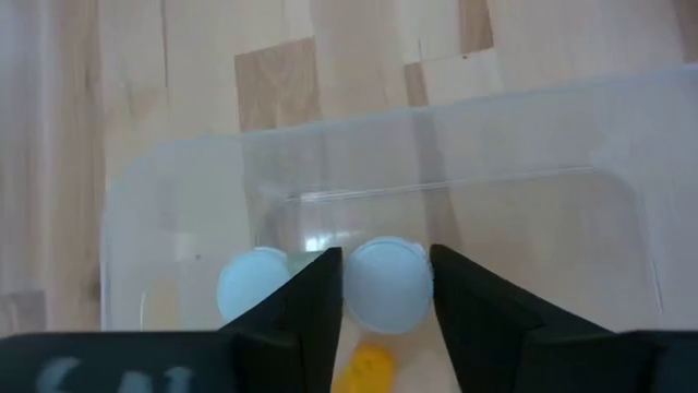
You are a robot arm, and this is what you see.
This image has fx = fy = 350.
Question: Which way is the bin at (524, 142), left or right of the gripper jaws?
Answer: right

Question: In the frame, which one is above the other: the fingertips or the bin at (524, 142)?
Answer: the bin at (524, 142)

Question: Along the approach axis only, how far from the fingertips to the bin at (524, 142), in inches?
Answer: 2.5 inches

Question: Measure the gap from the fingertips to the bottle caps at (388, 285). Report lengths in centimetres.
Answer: 1.2 centimetres

